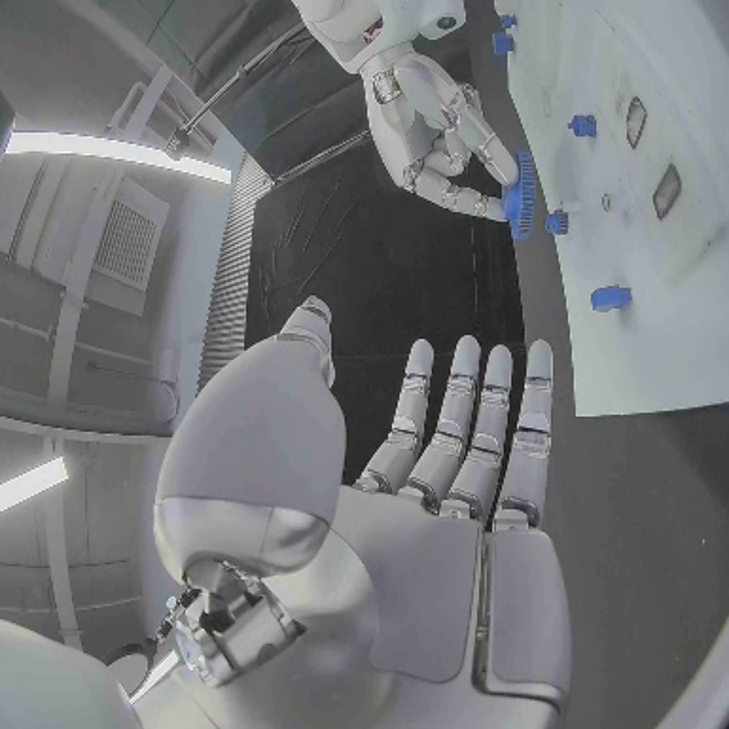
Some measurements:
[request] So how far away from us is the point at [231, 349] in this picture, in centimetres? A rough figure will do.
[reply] I'd estimate 145 cm.
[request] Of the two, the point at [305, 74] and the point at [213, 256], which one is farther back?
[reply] It's the point at [213, 256].
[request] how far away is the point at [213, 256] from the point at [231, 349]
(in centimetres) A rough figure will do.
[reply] roughly 82 cm
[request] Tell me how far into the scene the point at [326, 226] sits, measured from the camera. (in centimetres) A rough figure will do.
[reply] 109 cm.
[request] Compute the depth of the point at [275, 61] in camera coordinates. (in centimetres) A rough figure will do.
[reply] 79 cm or so.
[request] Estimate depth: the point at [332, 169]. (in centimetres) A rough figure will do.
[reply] 110 cm or so.
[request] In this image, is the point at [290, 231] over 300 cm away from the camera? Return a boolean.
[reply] false
